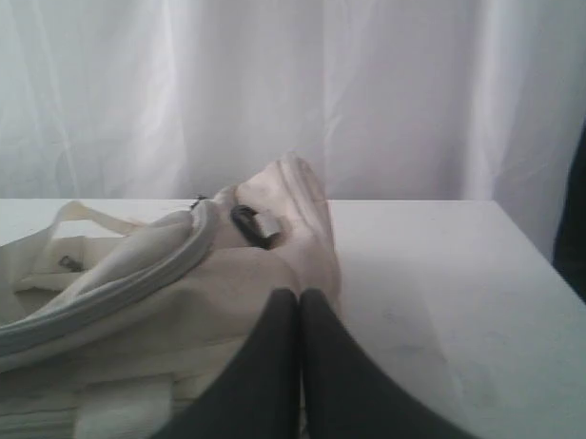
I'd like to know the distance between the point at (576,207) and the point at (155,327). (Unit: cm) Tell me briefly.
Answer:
Roughly 77.3cm in a straight line.
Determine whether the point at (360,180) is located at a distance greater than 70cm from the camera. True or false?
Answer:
True
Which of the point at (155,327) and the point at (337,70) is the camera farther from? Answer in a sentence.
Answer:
The point at (337,70) lies farther out.
